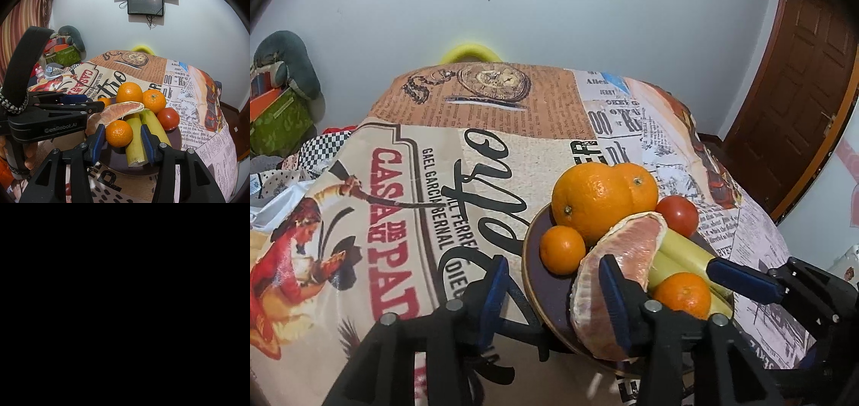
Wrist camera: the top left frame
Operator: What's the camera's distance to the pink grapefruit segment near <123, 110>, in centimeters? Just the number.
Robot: 15.9
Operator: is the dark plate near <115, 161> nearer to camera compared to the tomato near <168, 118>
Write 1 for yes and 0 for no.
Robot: 1
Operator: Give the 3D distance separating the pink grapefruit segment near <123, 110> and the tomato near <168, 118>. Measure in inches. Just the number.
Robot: 3.6
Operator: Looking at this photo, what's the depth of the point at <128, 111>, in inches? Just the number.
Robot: 6.1
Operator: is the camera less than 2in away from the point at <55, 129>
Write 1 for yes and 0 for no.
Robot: 0
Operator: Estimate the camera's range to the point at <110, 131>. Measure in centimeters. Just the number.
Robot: 11.2
